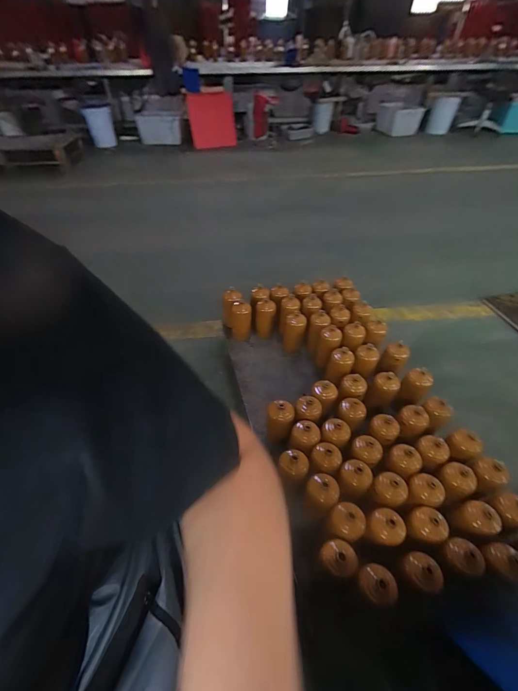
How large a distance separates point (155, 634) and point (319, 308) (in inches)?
46.00

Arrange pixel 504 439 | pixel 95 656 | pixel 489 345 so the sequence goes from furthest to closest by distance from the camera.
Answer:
pixel 489 345 > pixel 504 439 > pixel 95 656

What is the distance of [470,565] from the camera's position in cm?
61.8

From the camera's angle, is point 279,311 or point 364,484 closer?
point 364,484

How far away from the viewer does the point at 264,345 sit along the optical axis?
1.358 m

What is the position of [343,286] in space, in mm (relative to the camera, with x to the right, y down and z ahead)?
(380, -259, 1409)

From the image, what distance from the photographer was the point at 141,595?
9.95 inches

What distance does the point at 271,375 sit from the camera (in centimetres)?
124.6

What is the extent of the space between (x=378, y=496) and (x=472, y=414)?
0.778 meters

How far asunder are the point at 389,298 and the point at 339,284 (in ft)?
2.597

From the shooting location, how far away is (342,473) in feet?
2.582

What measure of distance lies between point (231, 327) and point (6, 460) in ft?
4.120

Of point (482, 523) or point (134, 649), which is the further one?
point (482, 523)

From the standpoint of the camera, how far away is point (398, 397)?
1.055 meters

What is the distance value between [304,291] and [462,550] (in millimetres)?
1040

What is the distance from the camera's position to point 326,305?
1357mm

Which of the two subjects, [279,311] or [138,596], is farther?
[279,311]

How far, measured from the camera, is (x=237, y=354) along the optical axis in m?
1.300

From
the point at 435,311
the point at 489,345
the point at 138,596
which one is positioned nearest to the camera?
the point at 138,596

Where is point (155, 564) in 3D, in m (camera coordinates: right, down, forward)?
(-0.101, 0.214, 0.271)

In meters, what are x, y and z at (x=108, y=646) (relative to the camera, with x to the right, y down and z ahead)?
(-0.123, 0.247, 0.219)

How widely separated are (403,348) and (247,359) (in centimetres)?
59.7

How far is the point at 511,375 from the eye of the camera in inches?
55.46
